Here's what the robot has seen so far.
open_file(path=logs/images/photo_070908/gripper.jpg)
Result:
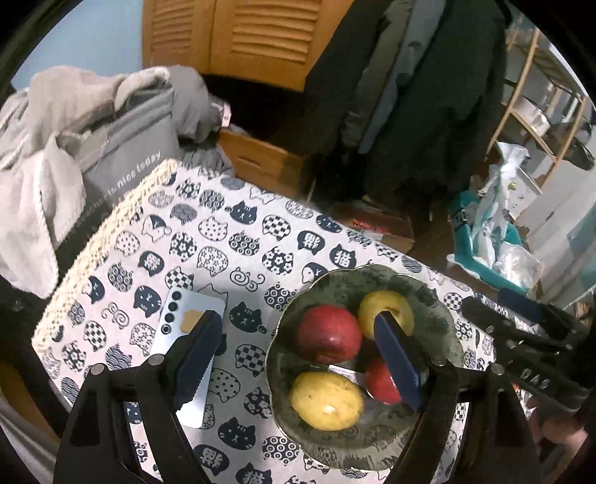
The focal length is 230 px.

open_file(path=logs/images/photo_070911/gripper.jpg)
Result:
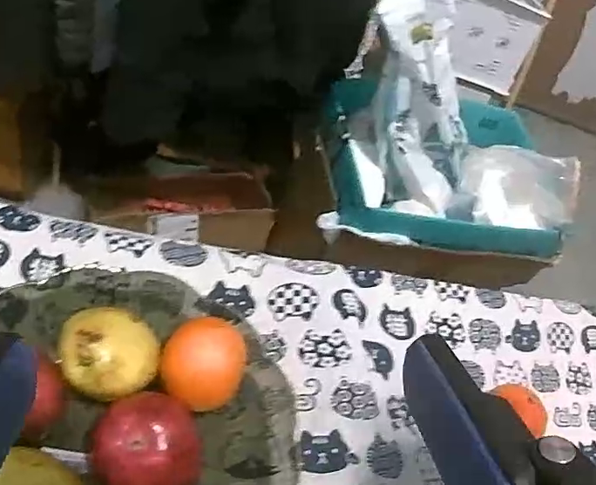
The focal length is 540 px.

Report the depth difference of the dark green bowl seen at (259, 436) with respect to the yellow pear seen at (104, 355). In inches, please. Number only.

2.2

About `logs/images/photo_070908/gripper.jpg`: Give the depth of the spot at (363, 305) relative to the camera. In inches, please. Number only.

9.3

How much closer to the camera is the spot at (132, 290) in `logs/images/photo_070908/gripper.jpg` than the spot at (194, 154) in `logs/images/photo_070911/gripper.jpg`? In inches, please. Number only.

26.3

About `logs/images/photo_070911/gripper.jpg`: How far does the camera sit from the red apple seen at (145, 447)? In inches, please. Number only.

11.3

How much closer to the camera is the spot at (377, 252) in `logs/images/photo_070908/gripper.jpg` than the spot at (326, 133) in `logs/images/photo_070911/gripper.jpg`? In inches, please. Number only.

14.4

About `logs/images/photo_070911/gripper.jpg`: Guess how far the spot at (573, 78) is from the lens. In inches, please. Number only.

68.0

